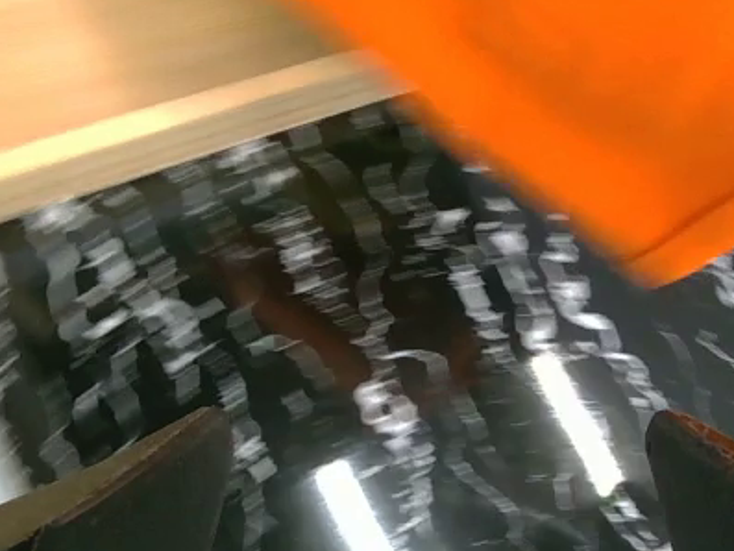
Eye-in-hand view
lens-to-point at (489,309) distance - 520 millimetres
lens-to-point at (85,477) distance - 108 millimetres
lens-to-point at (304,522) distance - 453 millimetres
